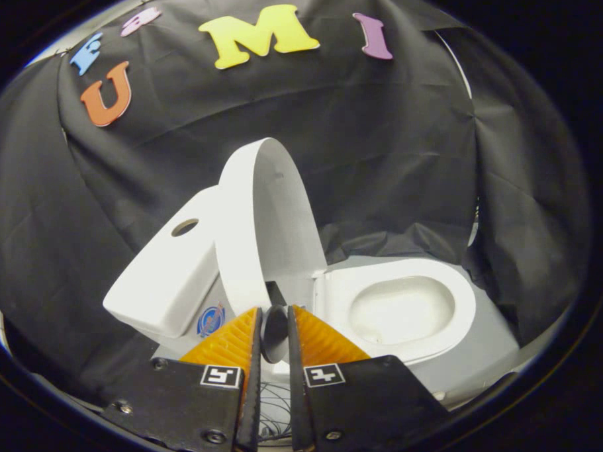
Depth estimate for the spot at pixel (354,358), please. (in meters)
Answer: roughly 0.079 m
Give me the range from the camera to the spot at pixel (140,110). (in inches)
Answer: roughly 18.0 in
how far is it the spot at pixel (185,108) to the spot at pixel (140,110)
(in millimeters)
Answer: roughly 178 mm
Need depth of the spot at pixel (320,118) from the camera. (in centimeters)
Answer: roughly 61.8 cm
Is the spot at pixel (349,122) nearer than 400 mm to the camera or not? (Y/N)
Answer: N
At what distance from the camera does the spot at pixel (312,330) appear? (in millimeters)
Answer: roughly 109 mm
